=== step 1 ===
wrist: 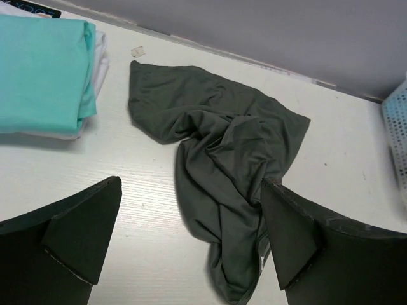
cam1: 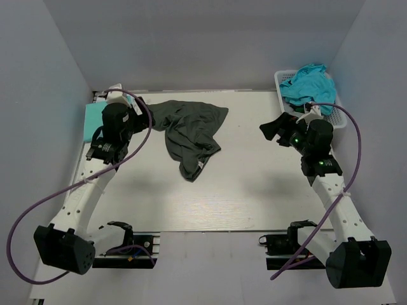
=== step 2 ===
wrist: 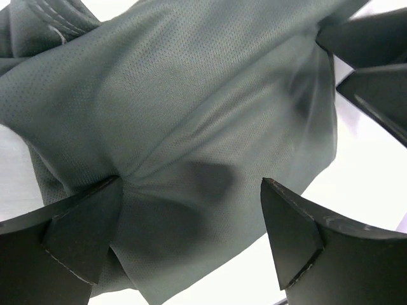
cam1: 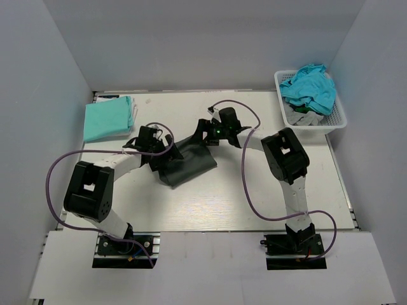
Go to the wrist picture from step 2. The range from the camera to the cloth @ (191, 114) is 14.4 cm.
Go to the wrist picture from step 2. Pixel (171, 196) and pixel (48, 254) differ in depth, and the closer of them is pixel (48, 254).
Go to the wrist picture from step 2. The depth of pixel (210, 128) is 15.7 cm.
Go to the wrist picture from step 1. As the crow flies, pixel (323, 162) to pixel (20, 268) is 58.5 cm.
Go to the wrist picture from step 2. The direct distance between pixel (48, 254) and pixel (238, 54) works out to 12.5 cm.
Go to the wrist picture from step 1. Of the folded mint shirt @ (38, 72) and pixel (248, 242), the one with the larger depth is pixel (248, 242).
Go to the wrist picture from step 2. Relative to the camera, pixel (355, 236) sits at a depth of 6.0 cm.
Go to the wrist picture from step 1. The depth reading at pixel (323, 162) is 55.3 cm.
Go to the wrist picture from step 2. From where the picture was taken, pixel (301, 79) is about 19.1 cm away.
